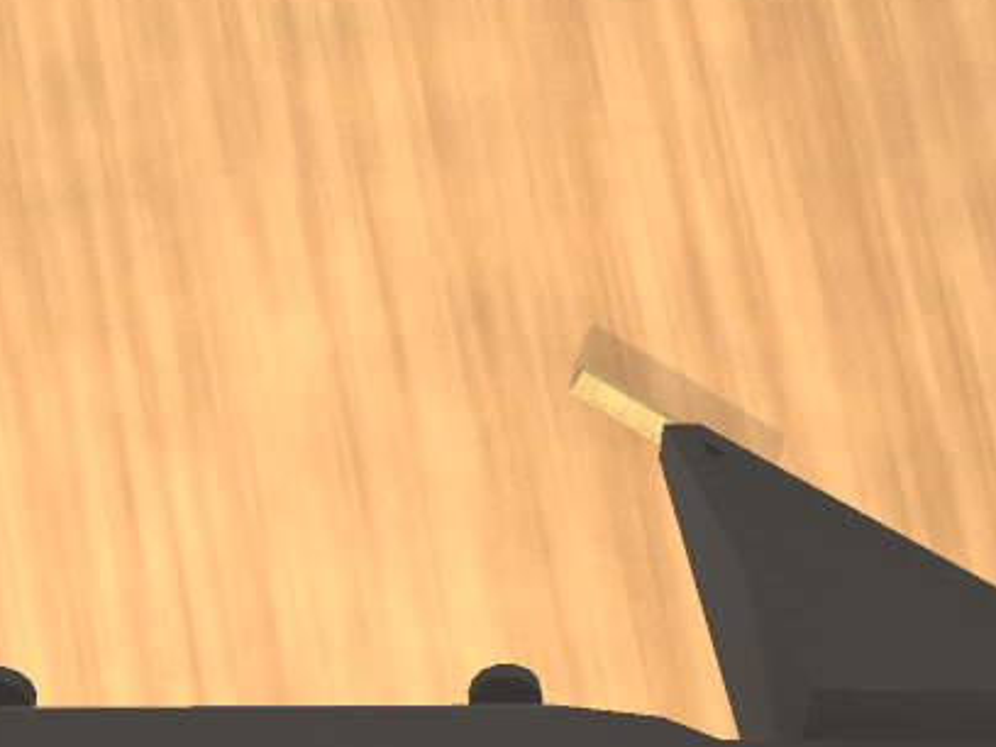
is the driver bit at (621, 404) on the gripper's right side
=> Yep.
Tell me how the hand must move, in its own frame, to be at the spot at (45, 548). (in centimeters)
=> Left 8 centimeters; down 10 centimeters; forward 11 centimeters.
In the approach direction, what's the distance between the fingertips and the driver bit at (621, 404)? (in centimeters)
=> 12 centimeters.
